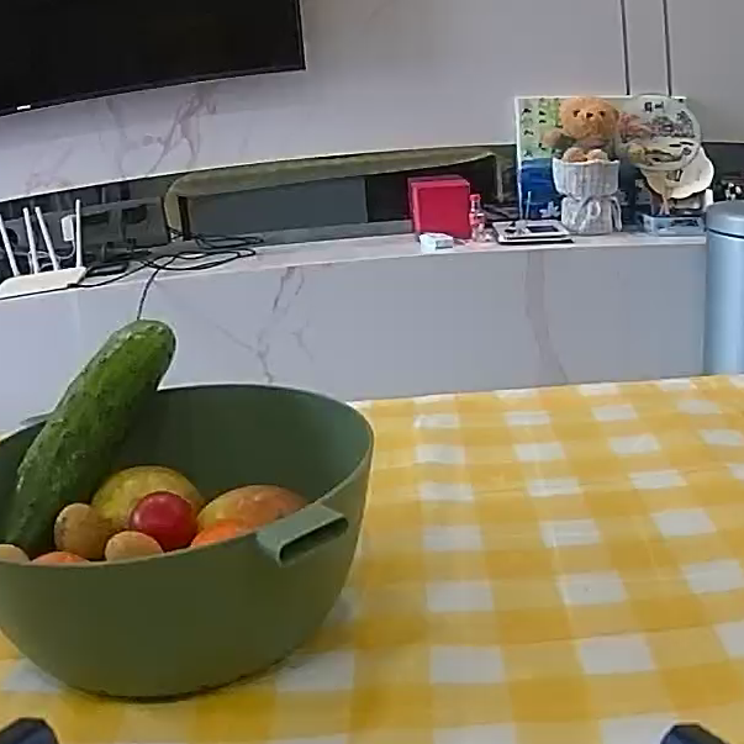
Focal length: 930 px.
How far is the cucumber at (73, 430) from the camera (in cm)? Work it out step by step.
True size ≈ 4.1 cm
Endpoints: (48, 416), (119, 456)
Size in pixels = √((119 − 48)² + (456 − 416)²) = 81 px
Distance = focal length × true size ÷ size in pixels = 930 × 4.1 ÷ 81 = 47.1 cm
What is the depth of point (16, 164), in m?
1.927
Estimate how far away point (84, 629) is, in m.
0.337
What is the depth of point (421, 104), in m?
1.890
